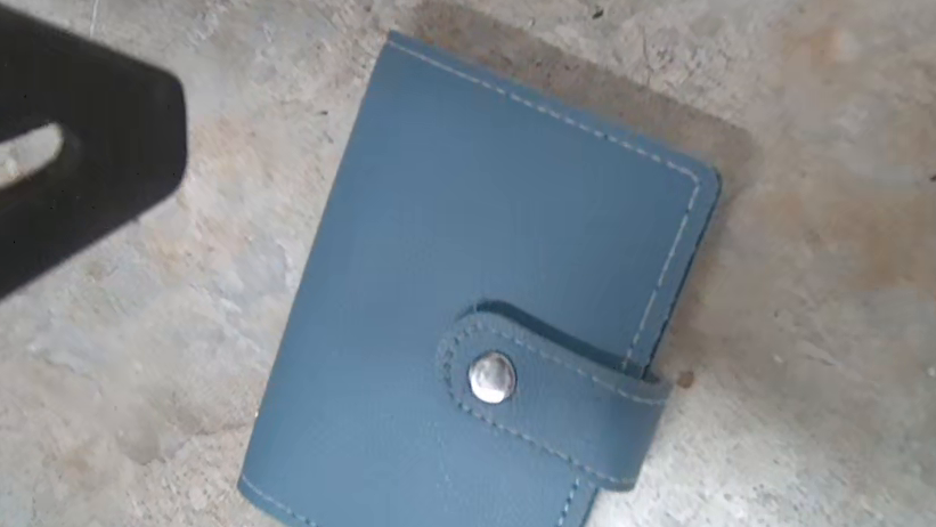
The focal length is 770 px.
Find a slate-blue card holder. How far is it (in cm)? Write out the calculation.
Location: (512, 227)
Edges: (299, 286), (658, 419)
Span in pixels = √((658 - 299)² + (419 - 286)²) = 383 px
Actual span ≈ 8.1 cm
Distance = focal length × actual span / span in pixels = 770 × 8.1 / 383 = 16.3 cm
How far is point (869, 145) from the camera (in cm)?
15.0
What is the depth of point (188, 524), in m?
0.20
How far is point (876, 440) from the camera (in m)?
0.15
